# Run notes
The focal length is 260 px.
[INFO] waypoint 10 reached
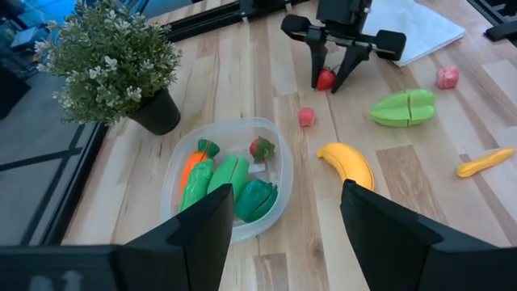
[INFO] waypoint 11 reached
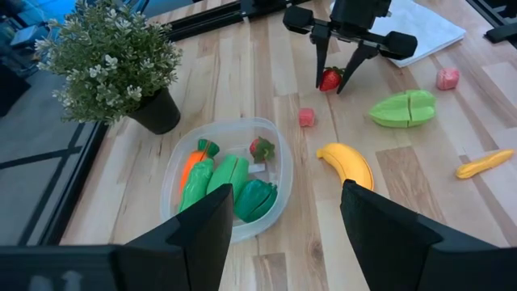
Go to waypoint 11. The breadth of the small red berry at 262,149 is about 32 millimeters.
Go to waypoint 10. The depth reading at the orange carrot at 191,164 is 364 millimeters.
